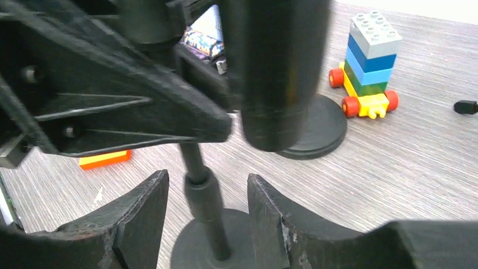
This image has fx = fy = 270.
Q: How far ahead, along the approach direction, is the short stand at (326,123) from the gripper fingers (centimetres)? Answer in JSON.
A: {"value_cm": 16.3}
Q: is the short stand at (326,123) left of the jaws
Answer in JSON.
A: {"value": false}
